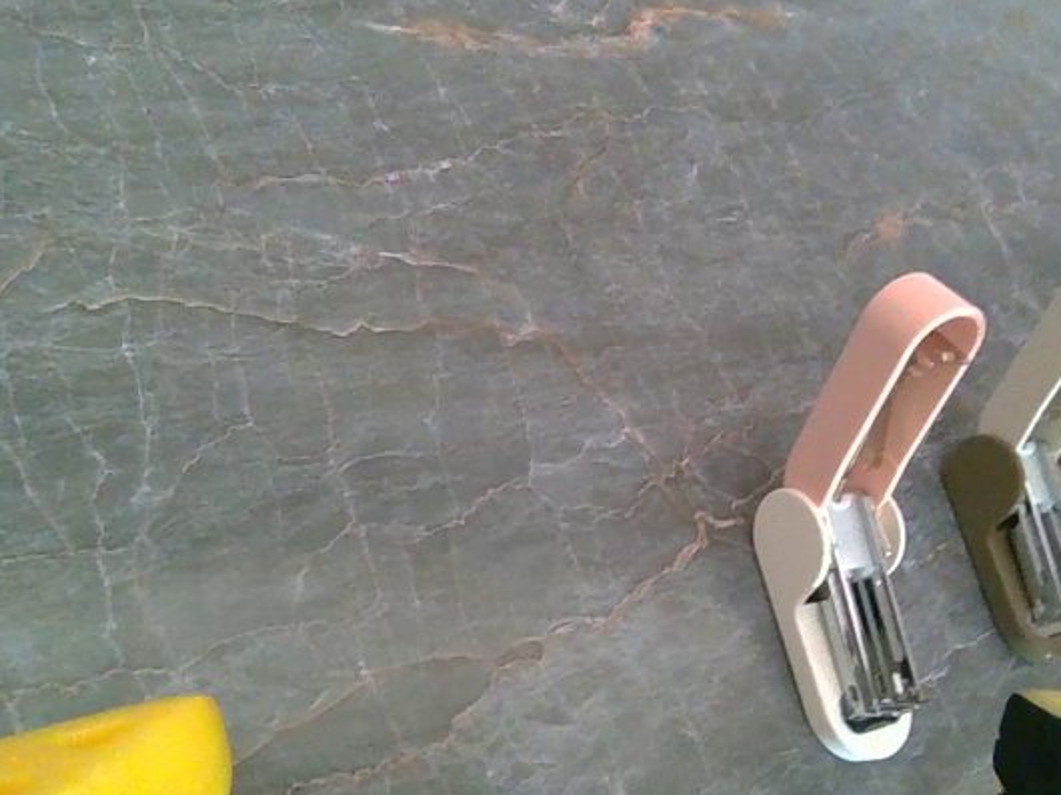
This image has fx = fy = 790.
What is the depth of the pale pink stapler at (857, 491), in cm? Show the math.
True size ≈ 10.5 cm
Endpoints: (816, 731), (894, 281)
Size in pixels = sqrt((894 - 816)^2 + (731 - 281)^2) = 457 px
Distance from the camera = focal length * true size / size in pixels = 790 * 10.5 / 457 = 18.2 cm
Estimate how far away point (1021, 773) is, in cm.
8.8
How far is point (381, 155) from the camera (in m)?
0.205
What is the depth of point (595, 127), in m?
0.243
